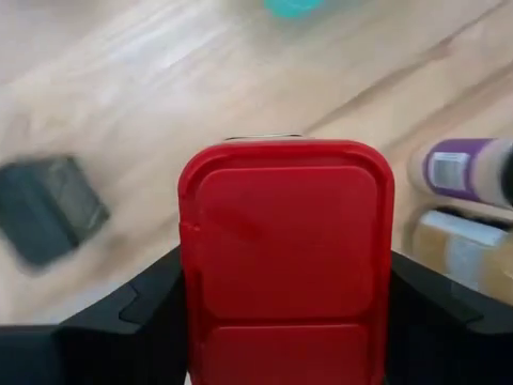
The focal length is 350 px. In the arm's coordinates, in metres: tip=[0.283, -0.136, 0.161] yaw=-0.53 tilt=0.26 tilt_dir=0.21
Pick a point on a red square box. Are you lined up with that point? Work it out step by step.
Red square box: at (286, 266)
Where the gripper would land: (273, 256)
Gap right in the picture ≈ -0.006 m, ignoring height (the point only appears right of the landing spot because of the viewpoint)
Gap up in the picture ≈ 0.009 m, ignoring height (the point only appears below the landing spot because of the viewpoint)
Picture right, in the arm's axes = (cos(yaw), sin(yaw)) = (cos(-0.53), sin(-0.53)) = (0.863, -0.506)
Picture up, in the arm's axes = (-sin(yaw), cos(yaw)) = (0.506, 0.863)
Move = gap right * picture right + gap up * picture up = -0.006 * (0.863, -0.506) + 0.009 * (0.506, 0.863) = (-0.001, 0.011) m
Target = tip + move = (0.283, -0.136) + (-0.001, 0.011) = (0.282, -0.125) m
Distance to move = sqrt((-0.001)^2 + 0.011^2) = 0.011 m
Lined up (within 0.02 m)? 0.011 < 0.02, so yes
